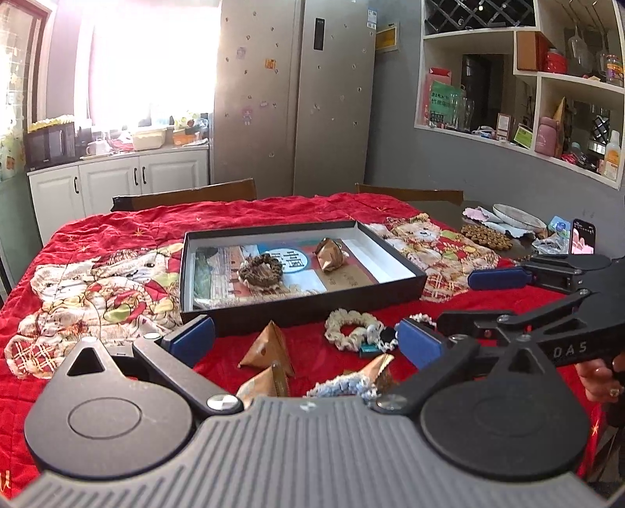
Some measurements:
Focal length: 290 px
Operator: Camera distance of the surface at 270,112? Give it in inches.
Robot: Looks like 54.6 in.
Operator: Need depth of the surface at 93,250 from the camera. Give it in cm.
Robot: I'd estimate 43.6 cm.
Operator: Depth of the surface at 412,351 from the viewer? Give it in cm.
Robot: Close to 11.9 cm.
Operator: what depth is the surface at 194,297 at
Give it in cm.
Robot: I'd estimate 35.0 cm.
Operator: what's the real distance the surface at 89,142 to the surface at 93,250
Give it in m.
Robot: Straight line: 1.695 m.
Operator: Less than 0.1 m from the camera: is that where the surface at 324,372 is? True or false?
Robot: false
